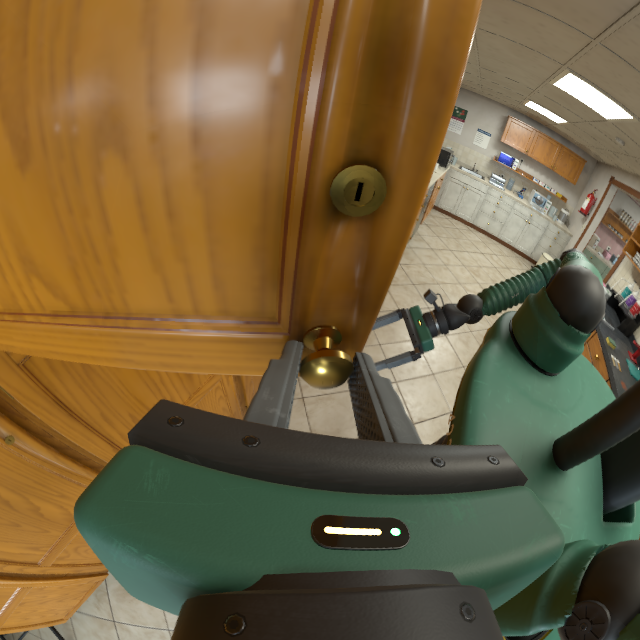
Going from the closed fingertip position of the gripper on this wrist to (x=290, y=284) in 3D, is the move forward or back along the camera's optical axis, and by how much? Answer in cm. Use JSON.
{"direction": "back", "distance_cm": 3.1}

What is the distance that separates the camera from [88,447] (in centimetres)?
47.1

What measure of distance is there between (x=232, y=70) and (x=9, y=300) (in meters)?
0.255

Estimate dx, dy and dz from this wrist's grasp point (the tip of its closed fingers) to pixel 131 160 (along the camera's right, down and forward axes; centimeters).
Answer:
(-9.0, -10.2, -9.2)

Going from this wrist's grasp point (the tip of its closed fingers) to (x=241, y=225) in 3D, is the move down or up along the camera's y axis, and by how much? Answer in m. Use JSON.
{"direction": "up", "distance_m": 0.076}

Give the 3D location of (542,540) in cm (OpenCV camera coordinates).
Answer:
(5.0, 5.0, 3.3)

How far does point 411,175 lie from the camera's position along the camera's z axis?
10.7cm

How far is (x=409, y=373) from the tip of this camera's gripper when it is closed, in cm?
194.5

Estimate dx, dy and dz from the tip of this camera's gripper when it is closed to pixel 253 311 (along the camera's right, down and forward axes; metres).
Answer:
(-0.046, -0.034, -0.010)

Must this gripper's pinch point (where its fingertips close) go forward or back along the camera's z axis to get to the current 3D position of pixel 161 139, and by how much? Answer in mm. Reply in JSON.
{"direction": "back", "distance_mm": 95}

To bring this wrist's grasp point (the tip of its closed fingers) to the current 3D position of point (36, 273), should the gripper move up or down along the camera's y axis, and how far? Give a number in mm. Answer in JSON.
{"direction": "up", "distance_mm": 62}

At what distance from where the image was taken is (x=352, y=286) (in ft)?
0.507

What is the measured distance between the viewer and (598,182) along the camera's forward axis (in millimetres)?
2383

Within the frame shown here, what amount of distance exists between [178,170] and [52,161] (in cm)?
7.8

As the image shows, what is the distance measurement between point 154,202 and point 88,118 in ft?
0.190

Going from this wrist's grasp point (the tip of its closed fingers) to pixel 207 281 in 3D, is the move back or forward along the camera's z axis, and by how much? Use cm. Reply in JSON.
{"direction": "back", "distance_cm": 3.2}

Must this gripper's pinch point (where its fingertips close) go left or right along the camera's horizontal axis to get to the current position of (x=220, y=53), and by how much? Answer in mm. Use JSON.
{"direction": "left", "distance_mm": 42}

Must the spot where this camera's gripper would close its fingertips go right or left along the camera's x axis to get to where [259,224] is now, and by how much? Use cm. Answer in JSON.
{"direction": "left", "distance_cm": 3.4}

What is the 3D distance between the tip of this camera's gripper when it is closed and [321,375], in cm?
2.5

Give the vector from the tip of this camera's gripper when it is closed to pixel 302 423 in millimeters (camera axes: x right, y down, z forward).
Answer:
(-111, 601, 1425)
